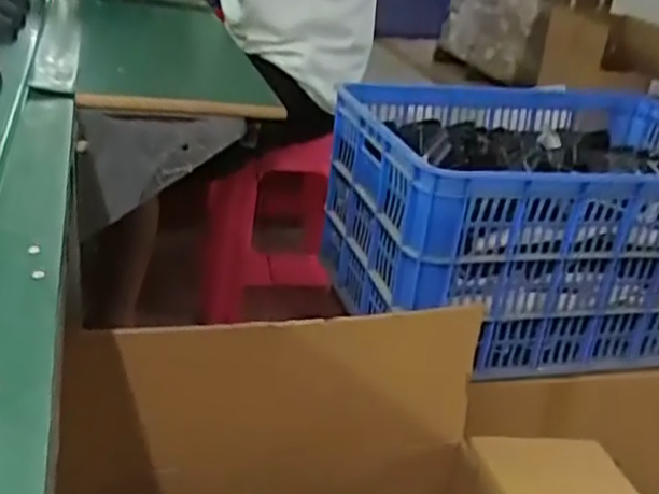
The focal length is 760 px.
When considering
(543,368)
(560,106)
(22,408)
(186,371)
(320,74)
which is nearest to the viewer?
(22,408)

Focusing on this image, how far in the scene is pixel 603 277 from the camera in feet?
3.229

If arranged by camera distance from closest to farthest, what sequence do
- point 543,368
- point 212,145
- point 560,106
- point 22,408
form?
point 22,408 < point 212,145 < point 543,368 < point 560,106

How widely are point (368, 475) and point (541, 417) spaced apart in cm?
25.9

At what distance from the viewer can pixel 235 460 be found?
83.8 centimetres

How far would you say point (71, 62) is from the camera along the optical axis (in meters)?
0.970

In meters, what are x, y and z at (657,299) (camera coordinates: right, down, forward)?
(0.441, 0.071, 1.017)

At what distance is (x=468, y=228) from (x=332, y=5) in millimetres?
850

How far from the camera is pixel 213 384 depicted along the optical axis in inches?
30.91

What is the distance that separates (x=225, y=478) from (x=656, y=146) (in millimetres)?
844

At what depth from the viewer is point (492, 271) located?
0.932 metres

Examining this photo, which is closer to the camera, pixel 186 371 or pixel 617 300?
pixel 186 371

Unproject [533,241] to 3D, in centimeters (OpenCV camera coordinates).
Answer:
(25.0, -0.7, 92.7)

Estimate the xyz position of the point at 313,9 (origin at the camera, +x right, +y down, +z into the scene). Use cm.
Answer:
(-3.2, -48.2, 153.1)

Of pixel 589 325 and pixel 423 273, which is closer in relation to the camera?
pixel 423 273

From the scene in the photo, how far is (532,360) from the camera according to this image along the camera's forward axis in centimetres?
101.9

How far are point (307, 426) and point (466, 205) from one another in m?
0.309

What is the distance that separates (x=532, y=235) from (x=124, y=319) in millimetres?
917

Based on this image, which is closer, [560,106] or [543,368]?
[543,368]

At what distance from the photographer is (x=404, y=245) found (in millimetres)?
909

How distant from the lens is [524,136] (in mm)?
1169

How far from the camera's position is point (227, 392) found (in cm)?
79.5

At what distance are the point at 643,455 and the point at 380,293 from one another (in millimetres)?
434
